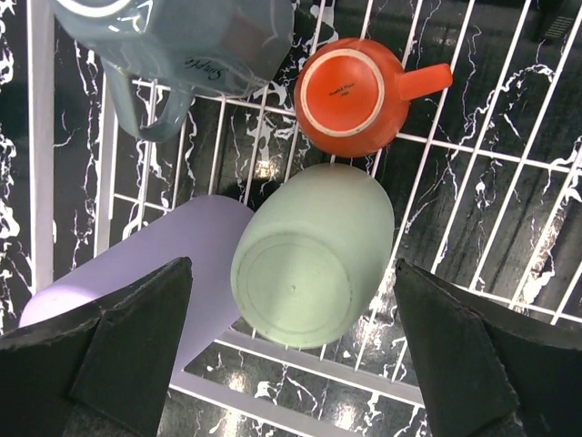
For a two-finger grasp, how wide is the pale green cup?
(a) 12.7 centimeters
(b) 1.2 centimeters
(c) 2.7 centimeters
(d) 5.8 centimeters
d
Of the pale green cup and the orange mug, which sits deeper in the scene?
(a) the pale green cup
(b) the orange mug
b
